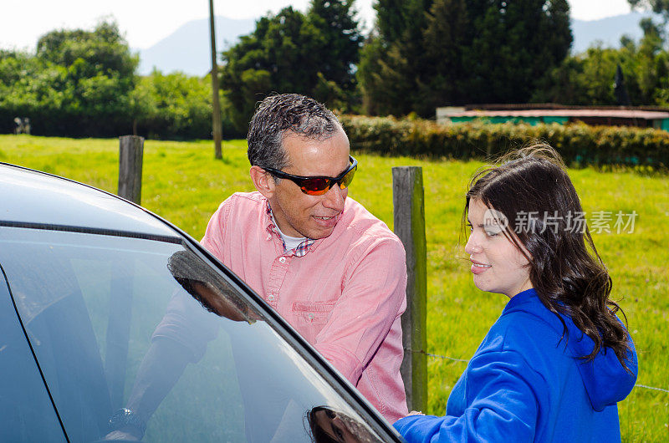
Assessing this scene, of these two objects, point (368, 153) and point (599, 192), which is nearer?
point (599, 192)

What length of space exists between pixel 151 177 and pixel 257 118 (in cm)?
1348

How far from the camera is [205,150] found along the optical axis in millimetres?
21719

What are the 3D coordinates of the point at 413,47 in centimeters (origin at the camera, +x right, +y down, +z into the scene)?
(570, -1257, 4484)

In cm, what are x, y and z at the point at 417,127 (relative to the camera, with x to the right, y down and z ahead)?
(293, -331, 2191)

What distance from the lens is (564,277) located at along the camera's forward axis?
1675 mm

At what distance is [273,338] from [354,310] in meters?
0.51

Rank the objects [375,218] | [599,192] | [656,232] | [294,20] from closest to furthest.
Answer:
1. [375,218]
2. [656,232]
3. [599,192]
4. [294,20]

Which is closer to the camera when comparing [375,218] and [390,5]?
[375,218]

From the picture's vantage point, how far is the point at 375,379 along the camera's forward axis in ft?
6.99

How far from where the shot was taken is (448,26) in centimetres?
4338

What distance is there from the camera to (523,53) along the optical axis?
42.1 m

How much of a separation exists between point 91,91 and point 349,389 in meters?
51.2

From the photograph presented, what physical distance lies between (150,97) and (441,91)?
2435cm

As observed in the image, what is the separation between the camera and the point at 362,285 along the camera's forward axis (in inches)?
76.9

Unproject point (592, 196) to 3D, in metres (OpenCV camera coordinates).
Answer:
(5.13, -0.51, 12.38)

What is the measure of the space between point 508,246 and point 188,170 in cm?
1558

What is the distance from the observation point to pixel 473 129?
826 inches

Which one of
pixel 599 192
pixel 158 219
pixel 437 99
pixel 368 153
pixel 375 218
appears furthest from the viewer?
pixel 437 99

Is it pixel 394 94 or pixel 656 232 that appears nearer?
pixel 656 232

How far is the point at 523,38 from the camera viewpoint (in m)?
43.1

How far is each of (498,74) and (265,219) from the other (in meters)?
42.9

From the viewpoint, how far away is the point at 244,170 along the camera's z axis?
54.9 ft
